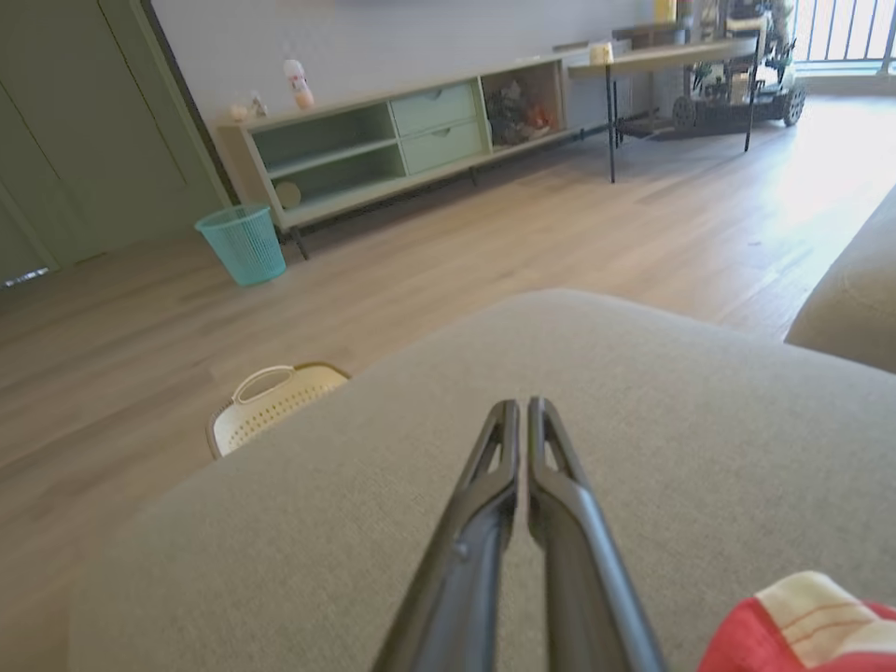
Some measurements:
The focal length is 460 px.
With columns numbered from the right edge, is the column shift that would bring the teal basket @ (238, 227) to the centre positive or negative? Negative.
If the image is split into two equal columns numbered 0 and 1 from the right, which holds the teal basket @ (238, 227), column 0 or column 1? Column 1.
